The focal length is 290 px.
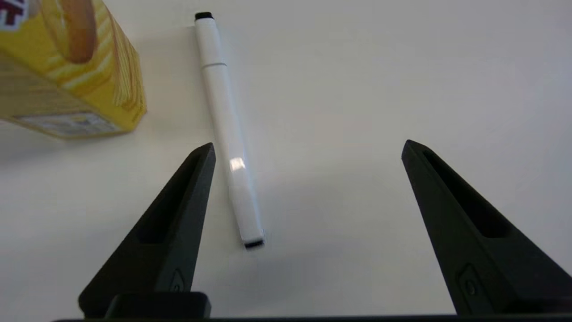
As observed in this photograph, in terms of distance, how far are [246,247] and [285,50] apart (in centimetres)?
14.4

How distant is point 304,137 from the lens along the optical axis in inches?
8.18

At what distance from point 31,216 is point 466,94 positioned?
12.45 inches

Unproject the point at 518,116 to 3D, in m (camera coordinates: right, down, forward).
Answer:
(0.190, -0.040, 0.239)

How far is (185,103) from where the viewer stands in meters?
0.194

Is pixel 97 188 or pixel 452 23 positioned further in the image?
pixel 452 23

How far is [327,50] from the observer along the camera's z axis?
0.220m

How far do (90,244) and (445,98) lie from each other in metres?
0.272

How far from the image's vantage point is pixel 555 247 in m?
0.229

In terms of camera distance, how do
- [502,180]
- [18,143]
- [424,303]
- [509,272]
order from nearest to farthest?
[509,272] < [18,143] < [424,303] < [502,180]

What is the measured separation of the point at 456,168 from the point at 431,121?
4.2 centimetres

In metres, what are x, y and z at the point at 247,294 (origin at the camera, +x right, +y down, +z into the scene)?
(-0.028, 0.084, 0.187)

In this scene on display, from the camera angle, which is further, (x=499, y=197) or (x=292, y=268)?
(x=499, y=197)

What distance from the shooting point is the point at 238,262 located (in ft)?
0.619

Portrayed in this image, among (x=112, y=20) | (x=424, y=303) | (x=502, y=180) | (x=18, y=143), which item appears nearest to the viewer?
(x=112, y=20)

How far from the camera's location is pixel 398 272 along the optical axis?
0.677 feet

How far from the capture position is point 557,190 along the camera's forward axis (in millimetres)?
235

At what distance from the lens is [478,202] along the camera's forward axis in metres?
0.084

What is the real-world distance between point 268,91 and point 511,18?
0.230 meters

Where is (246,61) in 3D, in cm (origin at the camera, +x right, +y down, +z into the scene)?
(-3.1, -7.5, 20.7)

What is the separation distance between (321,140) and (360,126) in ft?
0.107

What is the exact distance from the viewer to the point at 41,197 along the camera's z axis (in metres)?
0.171

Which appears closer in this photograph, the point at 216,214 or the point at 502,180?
the point at 216,214
